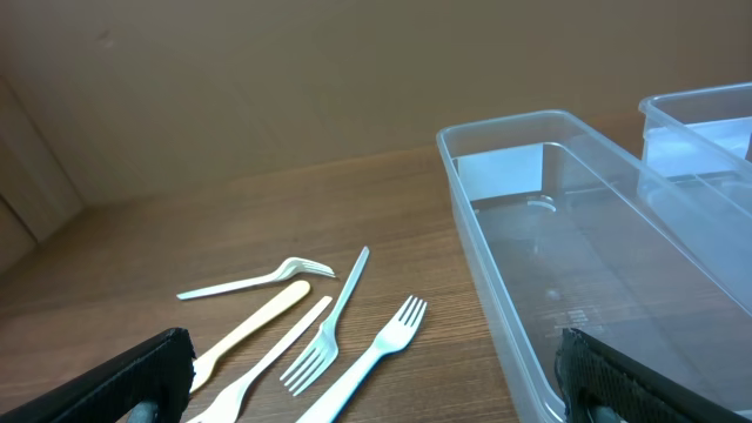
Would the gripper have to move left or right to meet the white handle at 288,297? left
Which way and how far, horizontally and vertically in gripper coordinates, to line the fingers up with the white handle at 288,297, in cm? 8.4 to the left / 16.0 down
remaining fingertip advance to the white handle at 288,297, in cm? 21.9
